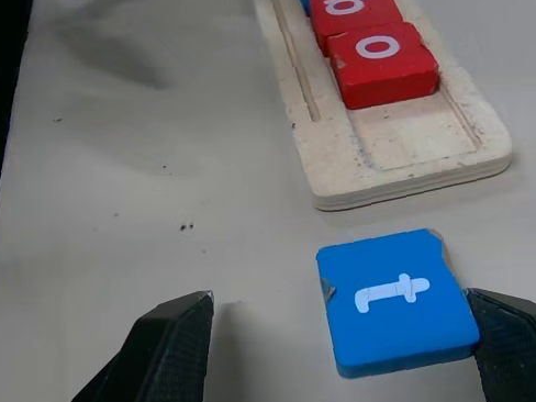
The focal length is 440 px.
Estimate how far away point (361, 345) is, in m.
0.090
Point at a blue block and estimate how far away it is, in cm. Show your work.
Pixel: (400, 314)
Opposite edges: (328, 315), (462, 290)
Span in the image = sqrt((462 - 328)**2 + (315 - 290)**2) = 136 px
Actual span ~ 3.0 cm
Depth = focal length * actual span / span in the image = 440 * 3.0 / 136 = 9.7 cm
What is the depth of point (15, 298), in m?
0.118
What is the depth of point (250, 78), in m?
0.162
